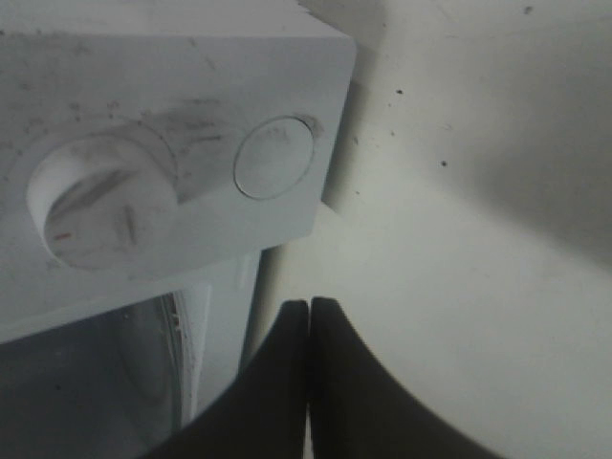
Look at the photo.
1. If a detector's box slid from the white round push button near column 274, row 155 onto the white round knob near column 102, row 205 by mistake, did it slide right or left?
Left
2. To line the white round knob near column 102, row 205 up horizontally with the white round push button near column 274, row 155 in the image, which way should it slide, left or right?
Right
